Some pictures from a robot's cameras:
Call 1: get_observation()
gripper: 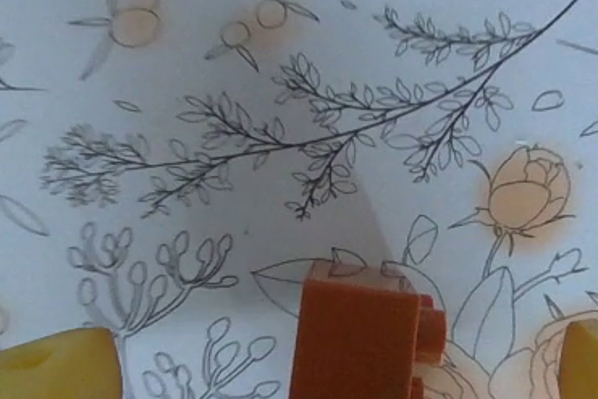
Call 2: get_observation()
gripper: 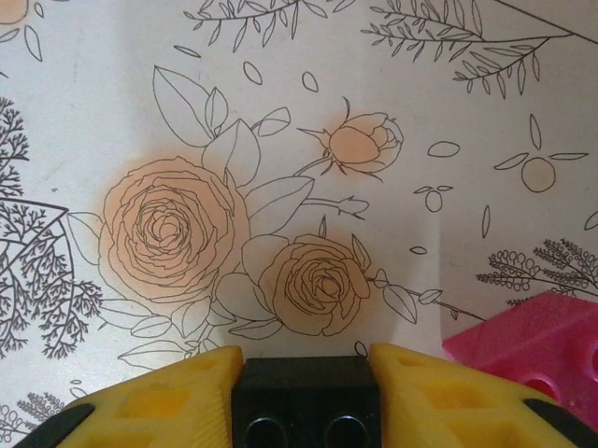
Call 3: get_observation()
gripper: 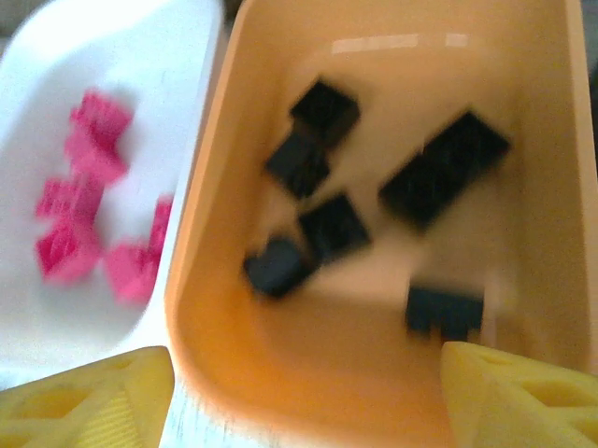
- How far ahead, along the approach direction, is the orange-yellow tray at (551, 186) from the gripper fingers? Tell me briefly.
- Around 6.8 centimetres forward.
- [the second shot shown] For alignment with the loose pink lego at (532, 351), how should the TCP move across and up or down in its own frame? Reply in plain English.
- 4.7 centimetres to the right and 1.6 centimetres up, then it's aligned.
